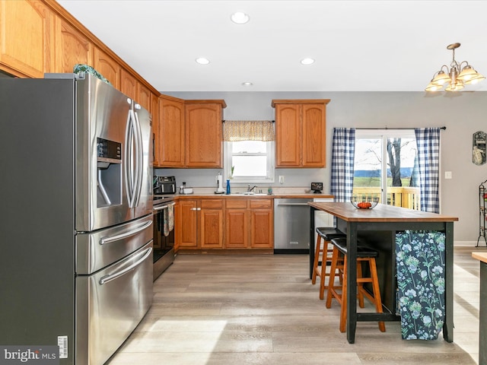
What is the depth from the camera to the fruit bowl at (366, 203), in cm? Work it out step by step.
Opposite edges: (350, 201), (379, 201)
Actual size parallel to the image plane ~ 25.9 cm
Size in the image = 379 - 350 = 29 px
Focal length ~ 280 px
Distance from the camera = focal length * actual size / size in the image = 280 * 25.9 / 29 = 250.1 cm
